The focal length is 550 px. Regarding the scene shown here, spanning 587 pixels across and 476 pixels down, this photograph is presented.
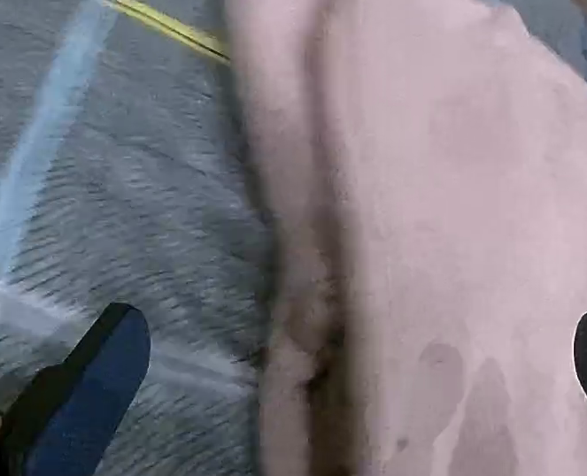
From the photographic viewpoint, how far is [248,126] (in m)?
0.174

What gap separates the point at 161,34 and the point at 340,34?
0.063 metres

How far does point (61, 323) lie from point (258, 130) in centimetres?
8.6

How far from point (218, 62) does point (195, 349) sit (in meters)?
0.099

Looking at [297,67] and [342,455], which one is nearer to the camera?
[342,455]

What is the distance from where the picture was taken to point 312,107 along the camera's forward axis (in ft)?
0.566

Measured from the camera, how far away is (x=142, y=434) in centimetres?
12.2

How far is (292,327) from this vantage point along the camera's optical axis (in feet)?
0.476

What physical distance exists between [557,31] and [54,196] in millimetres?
368

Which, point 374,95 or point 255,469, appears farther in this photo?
point 374,95

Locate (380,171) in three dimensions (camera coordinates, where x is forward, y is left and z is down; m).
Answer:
(0.165, -0.027, -0.020)

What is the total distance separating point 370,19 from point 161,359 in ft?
0.478

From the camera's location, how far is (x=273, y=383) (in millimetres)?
140

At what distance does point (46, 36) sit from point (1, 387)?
0.103 m

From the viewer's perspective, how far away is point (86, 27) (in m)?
0.158

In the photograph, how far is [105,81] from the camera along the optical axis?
155mm

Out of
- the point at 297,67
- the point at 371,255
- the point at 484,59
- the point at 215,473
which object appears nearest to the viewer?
the point at 215,473

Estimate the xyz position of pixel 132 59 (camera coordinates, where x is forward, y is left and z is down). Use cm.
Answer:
(16.3, 5.3, -5.5)

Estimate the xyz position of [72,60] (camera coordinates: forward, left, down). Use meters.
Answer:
(0.151, 0.069, -0.051)

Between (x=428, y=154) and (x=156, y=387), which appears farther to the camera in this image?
(x=428, y=154)

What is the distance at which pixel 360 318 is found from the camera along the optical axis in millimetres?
139

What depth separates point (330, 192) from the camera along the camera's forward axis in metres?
0.158

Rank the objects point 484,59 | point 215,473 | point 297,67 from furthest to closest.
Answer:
point 484,59, point 297,67, point 215,473
